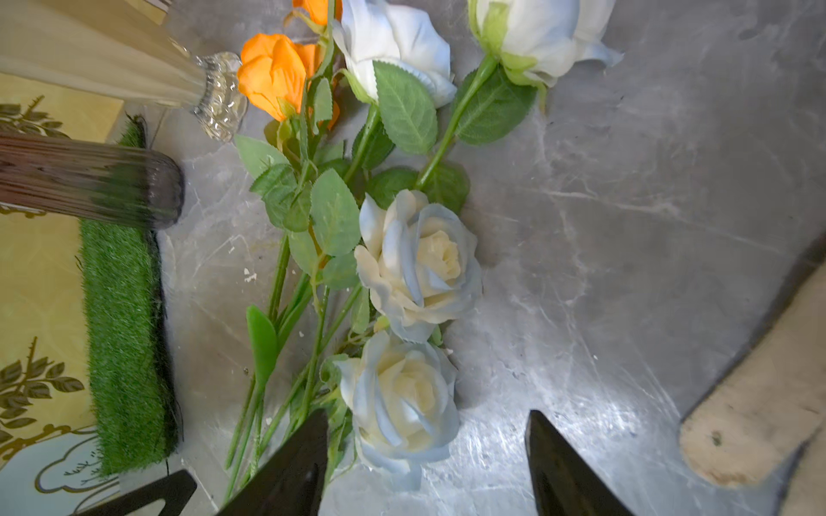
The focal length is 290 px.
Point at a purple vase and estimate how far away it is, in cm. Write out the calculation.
Position in the image: (89, 179)
Endpoints: (84, 218), (94, 143)
Span in the image = √((94 − 84)² + (218 − 143)²) = 76 px
Physical span ≈ 8.4 cm
Depth = focal length × physical span / span in the image = 290 × 8.4 / 76 = 32.1 cm
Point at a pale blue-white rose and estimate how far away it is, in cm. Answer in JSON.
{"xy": [402, 402], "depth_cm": 15.1}
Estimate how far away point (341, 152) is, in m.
0.248
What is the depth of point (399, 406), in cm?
15.3
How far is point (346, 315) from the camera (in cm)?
24.8
